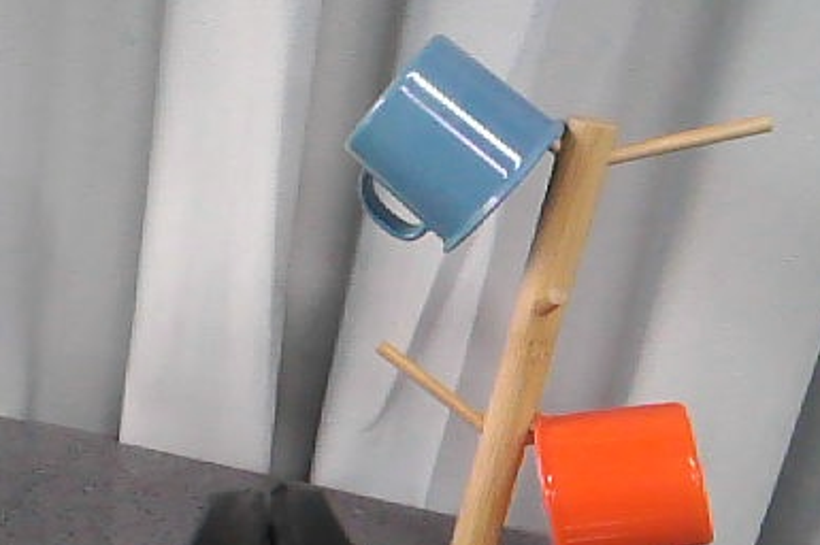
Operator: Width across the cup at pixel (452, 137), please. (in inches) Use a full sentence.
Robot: The cup at pixel (452, 137) has a width of 2.6 in.
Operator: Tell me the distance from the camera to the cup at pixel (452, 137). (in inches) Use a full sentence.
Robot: The cup at pixel (452, 137) sits 17.0 in from the camera.
